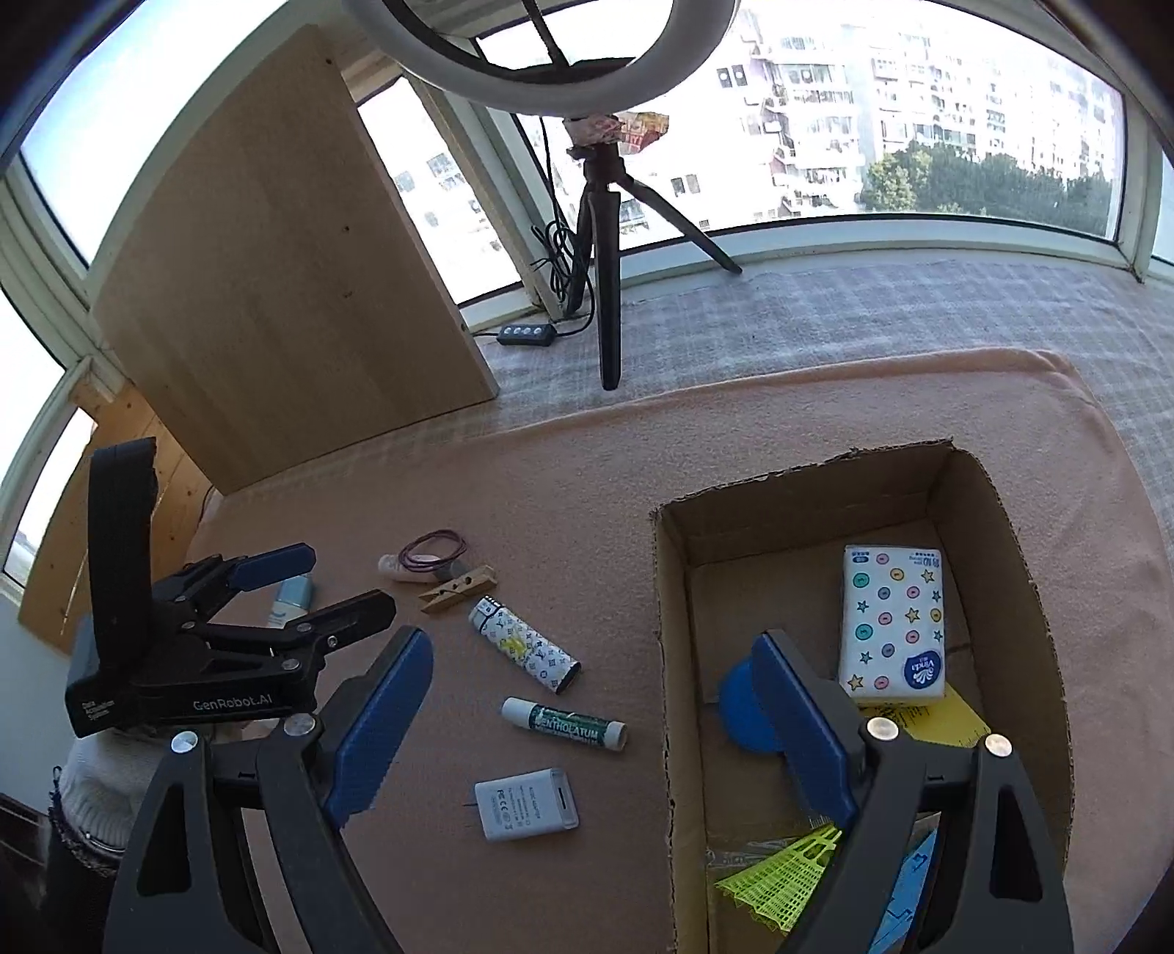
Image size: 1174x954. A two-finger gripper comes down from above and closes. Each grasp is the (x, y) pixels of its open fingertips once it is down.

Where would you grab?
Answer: [[520, 758], [544, 853]]

